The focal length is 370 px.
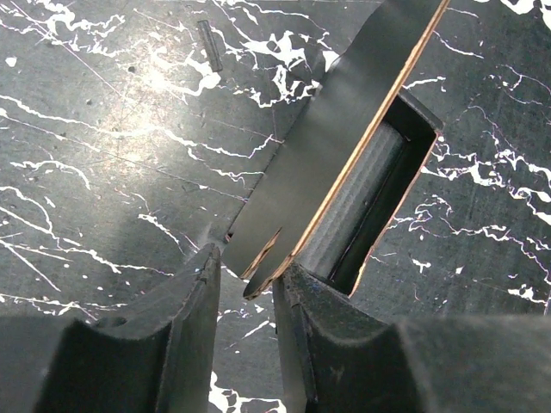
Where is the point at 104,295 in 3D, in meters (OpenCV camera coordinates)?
(-0.096, 0.050, 0.202)

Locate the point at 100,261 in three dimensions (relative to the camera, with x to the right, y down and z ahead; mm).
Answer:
(-98, 31, 201)

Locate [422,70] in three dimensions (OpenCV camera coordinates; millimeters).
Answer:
(103, -96, 268)

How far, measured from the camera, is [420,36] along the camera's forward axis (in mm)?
108

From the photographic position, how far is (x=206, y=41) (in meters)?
0.217

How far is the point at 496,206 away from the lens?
0.295 m

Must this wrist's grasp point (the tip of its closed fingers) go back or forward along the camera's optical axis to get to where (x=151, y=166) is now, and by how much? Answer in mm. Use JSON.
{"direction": "forward", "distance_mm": 60}

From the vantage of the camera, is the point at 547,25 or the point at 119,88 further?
the point at 547,25

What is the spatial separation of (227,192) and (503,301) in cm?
23.6

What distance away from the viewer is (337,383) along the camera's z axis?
52mm

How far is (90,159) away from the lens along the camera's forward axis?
0.198 meters

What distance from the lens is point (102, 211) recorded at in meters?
0.200

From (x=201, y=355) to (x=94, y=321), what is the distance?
13.8 cm

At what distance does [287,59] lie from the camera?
0.234 m

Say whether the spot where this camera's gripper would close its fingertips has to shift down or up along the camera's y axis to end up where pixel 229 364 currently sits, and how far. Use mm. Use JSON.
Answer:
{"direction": "down", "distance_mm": 79}

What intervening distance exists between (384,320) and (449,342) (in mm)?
249

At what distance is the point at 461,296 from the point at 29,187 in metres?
0.297

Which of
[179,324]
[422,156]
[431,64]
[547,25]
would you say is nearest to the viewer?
[179,324]

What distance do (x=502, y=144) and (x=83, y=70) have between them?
0.970 feet

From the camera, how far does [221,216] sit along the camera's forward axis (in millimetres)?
223

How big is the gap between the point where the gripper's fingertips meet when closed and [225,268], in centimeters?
8.1

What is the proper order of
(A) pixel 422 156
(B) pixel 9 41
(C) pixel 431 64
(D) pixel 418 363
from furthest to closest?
(C) pixel 431 64
(A) pixel 422 156
(B) pixel 9 41
(D) pixel 418 363

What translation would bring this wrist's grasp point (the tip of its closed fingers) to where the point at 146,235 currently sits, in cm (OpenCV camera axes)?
(-6.1, -0.3, 6.0)

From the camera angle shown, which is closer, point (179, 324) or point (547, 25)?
point (179, 324)

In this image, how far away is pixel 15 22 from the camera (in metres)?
0.183

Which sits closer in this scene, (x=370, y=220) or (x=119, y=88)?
(x=119, y=88)

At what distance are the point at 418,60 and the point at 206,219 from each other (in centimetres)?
18.5
